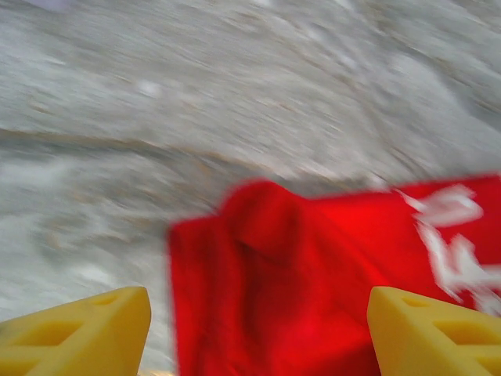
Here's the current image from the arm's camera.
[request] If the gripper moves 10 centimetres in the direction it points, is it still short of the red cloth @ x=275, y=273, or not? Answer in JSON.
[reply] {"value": false}
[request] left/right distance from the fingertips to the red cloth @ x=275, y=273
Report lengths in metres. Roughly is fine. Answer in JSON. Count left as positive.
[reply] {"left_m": -0.01}
